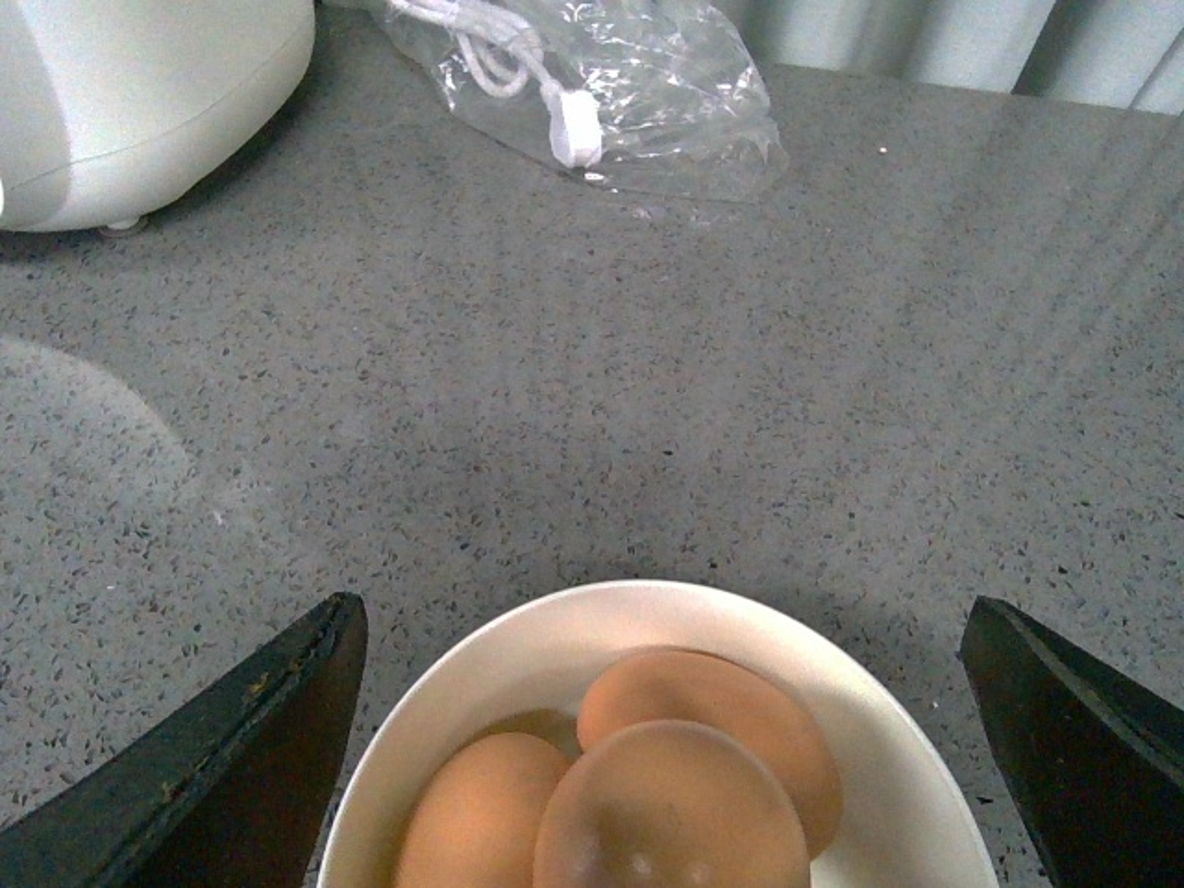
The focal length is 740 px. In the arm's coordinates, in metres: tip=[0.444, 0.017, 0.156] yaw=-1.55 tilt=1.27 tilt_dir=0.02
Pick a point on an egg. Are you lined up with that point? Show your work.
Egg: pixel (705, 689)
Spot straight below the gripper: (616, 827)
Error right in the image ≈ 0.016 m
Error up in the image ≈ 0.015 m
Image right, in the arm's axes = (cos(yaw), sin(yaw)) = (cos(-1.55), sin(-1.55)) = (0.021, -1.000)
Image up, in the arm's axes = (-sin(yaw), cos(yaw)) = (1.000, 0.021)
Move = error right × image right + error up × image up = 0.016 × (0.021, -1.000) + 0.015 × (1.000, 0.021) = (0.015, -0.016) m
New position = tip + move = (0.444, 0.017) + (0.015, -0.016) = (0.459, 0.001) m
Length of the move = √(0.015² + (-0.016)²) = 0.022 m
Lined up (within 0.02 m)? 0.022 ≥ 0.02, so no
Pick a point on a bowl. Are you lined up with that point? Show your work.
Bowl: pixel (907, 833)
Spot straight below the gripper: (616, 827)
Error right in the image ≈ 0.054 m
Error up in the image ≈ -0.010 m
Image right, in the arm's axes = (cos(yaw), sin(yaw)) = (cos(-1.55), sin(-1.55)) = (0.021, -1.000)
Image up, in the arm's axes = (-sin(yaw), cos(yaw)) = (1.000, 0.021)
Move = error right × image right + error up × image up = 0.054 × (0.021, -1.000) + (-0.010) × (1.000, 0.021) = (-0.009, -0.054) m
New position = tip + move = (0.444, 0.017) + (-0.009, -0.054) = (0.435, -0.037) m
Length of the move = √((-0.009)² + (-0.054)²) = 0.055 m
Lined up (within 0.02 m)? 0.055 ≥ 0.02, so no
